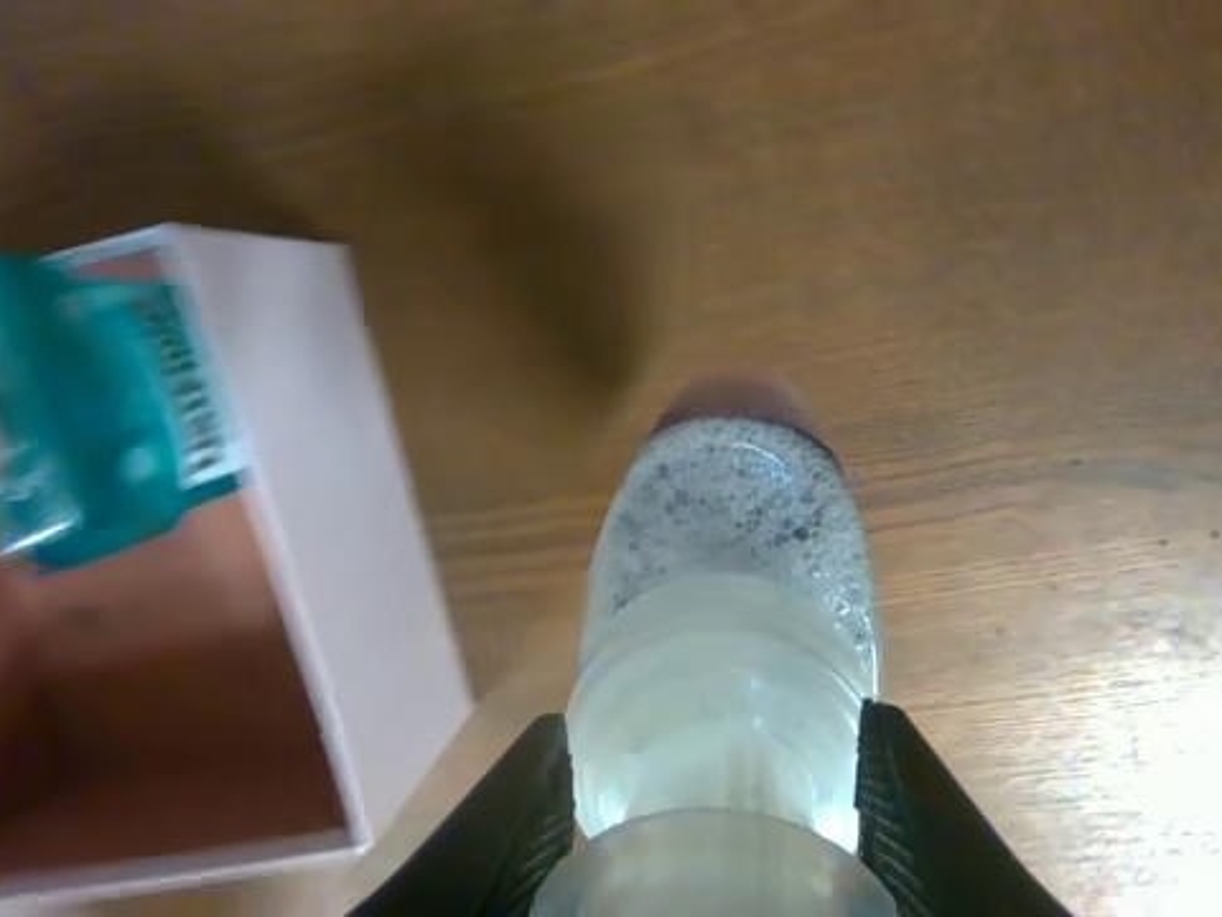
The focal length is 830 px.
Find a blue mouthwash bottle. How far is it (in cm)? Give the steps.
Pixel: (54, 429)
Endpoints: (58, 268), (58, 569)
Apparent span = 569 − 268 = 301 px
Actual span ≈ 7.4 cm
Depth = focal length × actual span ÷ apparent span = 830 × 7.4 ÷ 301 = 20.4 cm
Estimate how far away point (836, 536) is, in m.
0.13
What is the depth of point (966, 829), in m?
0.07
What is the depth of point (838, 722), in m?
0.10
